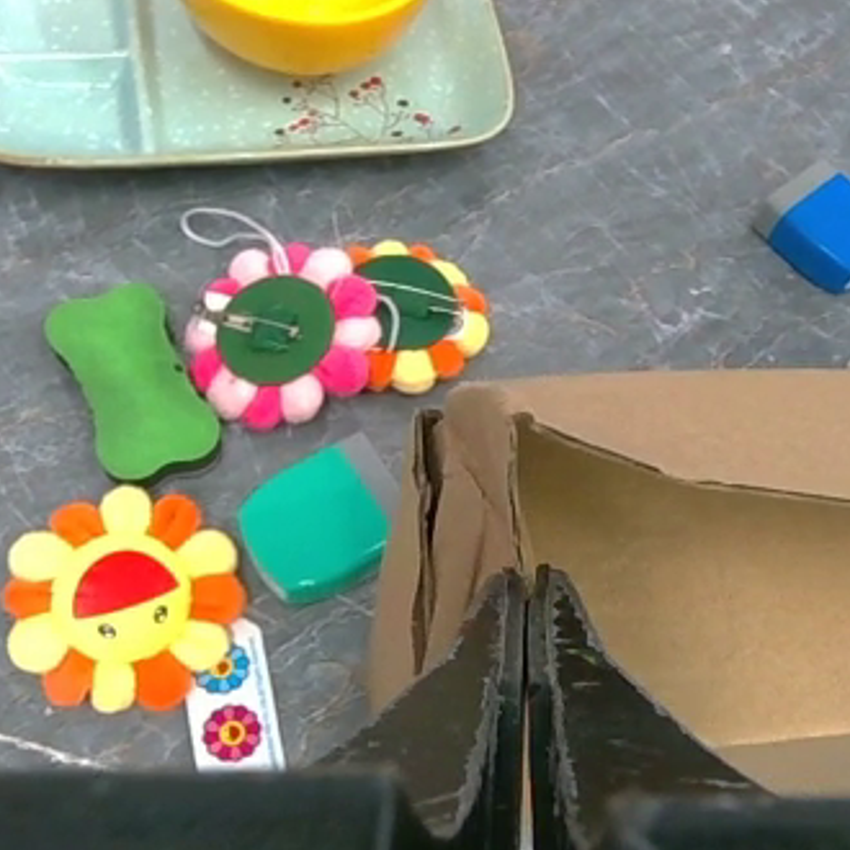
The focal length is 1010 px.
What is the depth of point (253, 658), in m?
0.324
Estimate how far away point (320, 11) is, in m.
0.411
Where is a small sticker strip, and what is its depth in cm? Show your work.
Location: (230, 701)
Edge pixels: (187, 707), (270, 692)
Size in the image = sqrt((270 - 187)^2 + (707 - 692)^2) = 84 px
Real size: about 2.5 cm
Depth = focal length * real size / size in the image = 1010 * 2.5 / 84 = 30.1 cm
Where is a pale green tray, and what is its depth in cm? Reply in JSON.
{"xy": [70, 63], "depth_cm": 39.5}
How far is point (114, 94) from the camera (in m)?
0.394
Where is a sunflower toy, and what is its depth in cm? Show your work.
Location: (122, 596)
Edge pixels: (119, 488), (130, 707)
Size in the image = sqrt((130 - 119)^2 + (707 - 488)^2) = 219 px
Real size: about 6.7 cm
Depth = focal length * real size / size in the image = 1010 * 6.7 / 219 = 30.9 cm
